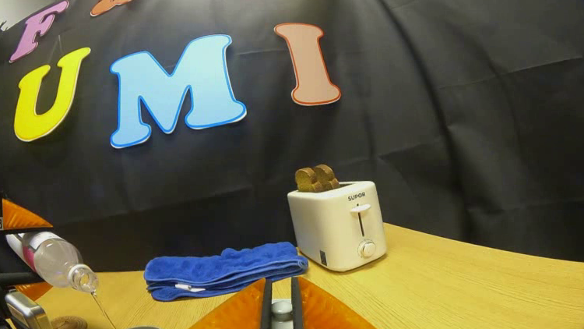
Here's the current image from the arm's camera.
1. i need the depth for the surface at (269,162)
(Unit: cm)
I'd estimate 67.0cm.
2. Quick one: depth of the surface at (453,313)? (Unit: cm)
It's 19.4cm away.
3. Check whether the distance from the camera to the surface at (191,129) is below 40cm. Reply YES or NO.
NO
4. From the camera's point of view, which is nearer: the surface at (271,65) or the surface at (444,143)?
Closer: the surface at (444,143)
5. Where along the depth axis is the surface at (420,32), counting from the camera? (Unit: cm)
It's roughly 57.4cm from the lens.
6. If I'm looking through this camera, how far away is the surface at (255,241)? (Unit: cm)
Somewhere near 64.0cm.
7. How much distance lies between the surface at (269,162) and the surface at (420,32), point to point? (Unit: cm)
63.8cm
